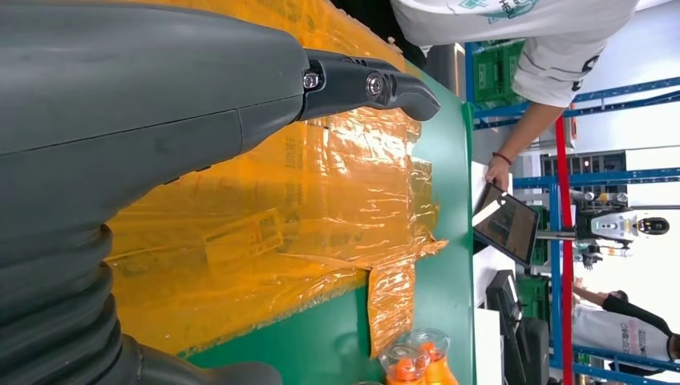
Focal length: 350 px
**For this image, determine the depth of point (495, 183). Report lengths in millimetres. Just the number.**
928

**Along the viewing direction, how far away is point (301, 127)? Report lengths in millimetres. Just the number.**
330

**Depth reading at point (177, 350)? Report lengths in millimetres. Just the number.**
235

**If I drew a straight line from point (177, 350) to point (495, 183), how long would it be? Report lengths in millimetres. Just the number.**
882

